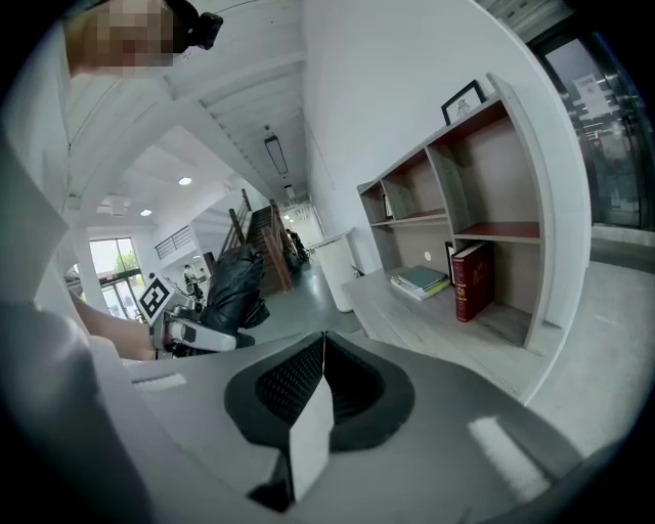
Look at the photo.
Q1. Roughly how much farther back than the red book at (x=470, y=280) is the spot at (x=250, y=208)? No need to be exact. Don't use digits.
A1. five hundred four centimetres

Q2. How far is the spot at (x=336, y=274) located from the red book at (x=470, y=280)? No need to be exact. Don't use digits.
A2. one hundred twenty-two centimetres

Q3. closer to camera: the spot at (x=336, y=274) or the spot at (x=344, y=226)?
A3. the spot at (x=336, y=274)

Q4. How far is the spot at (x=307, y=148) away from the spot at (x=250, y=208)? No need to be exact. Don't use digits.
A4. three hundred eighty-three centimetres

Q5. How far back from the lens is the spot at (x=307, y=148)? No need to be exact. Don't use digits.
A5. two hundred sixty-two centimetres

Q6. Please tell me the depth of the spot at (x=269, y=270) as seen from the camera. No need to be exact. Don't use digits.
A6. three hundred fifty centimetres

Q7. Let me know the depth of the spot at (x=209, y=342). No need to be exact. Don't use digits.
A7. seventeen centimetres

Q8. The spot at (x=409, y=305) is how far from the camera? No need to be exact. Don't use digits.
A8. sixty-seven centimetres

